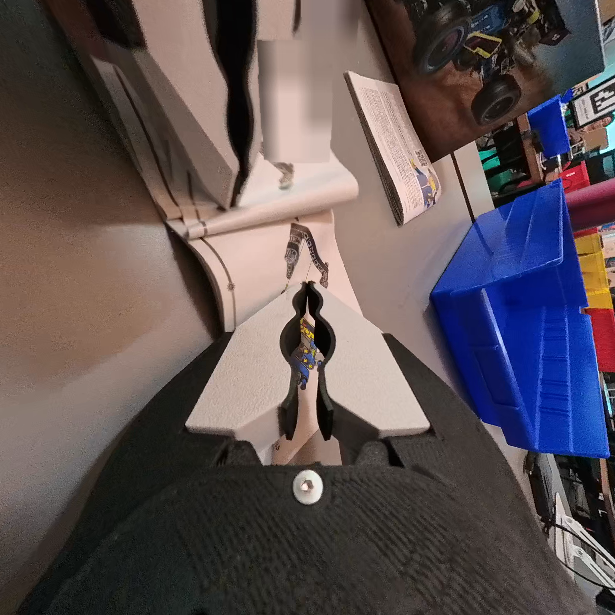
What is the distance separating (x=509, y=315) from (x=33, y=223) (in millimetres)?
588

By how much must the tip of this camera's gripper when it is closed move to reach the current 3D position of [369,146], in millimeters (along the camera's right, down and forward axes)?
(55, -129, 77)

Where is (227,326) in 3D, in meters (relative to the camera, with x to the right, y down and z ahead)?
(-0.036, 0.009, 0.117)

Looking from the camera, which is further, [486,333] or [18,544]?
[486,333]

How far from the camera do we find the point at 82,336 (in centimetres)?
8.8

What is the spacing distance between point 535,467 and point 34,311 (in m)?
0.77

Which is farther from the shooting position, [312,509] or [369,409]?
[369,409]

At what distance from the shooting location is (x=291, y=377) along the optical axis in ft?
0.25

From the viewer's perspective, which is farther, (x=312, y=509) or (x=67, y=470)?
(x=67, y=470)

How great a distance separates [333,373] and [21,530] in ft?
0.33

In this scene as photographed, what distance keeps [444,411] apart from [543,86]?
0.32m

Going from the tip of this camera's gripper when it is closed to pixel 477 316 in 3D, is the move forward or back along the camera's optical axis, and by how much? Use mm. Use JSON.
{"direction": "forward", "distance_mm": 83}

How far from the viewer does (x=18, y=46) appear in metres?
0.09

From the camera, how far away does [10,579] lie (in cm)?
7.2

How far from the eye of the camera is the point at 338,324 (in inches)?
3.91

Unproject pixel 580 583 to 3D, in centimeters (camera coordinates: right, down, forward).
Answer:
(74.0, 74.7, 69.9)

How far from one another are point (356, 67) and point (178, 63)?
9.37 inches

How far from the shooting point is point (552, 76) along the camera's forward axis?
8.68 inches

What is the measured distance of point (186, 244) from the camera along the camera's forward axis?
0.12 meters

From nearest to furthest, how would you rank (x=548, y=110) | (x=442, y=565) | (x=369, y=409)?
1. (x=442, y=565)
2. (x=369, y=409)
3. (x=548, y=110)

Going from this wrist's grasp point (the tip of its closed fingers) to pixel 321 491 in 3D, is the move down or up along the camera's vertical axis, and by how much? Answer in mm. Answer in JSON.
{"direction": "down", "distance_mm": 50}

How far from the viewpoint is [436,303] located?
269mm

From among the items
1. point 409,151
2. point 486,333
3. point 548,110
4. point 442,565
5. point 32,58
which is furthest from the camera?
point 548,110

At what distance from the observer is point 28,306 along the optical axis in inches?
3.18

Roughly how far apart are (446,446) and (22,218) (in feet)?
0.46

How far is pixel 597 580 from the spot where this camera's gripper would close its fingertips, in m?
1.17

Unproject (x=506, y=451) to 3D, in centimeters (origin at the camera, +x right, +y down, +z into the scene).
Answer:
(31.5, 22.8, 40.8)
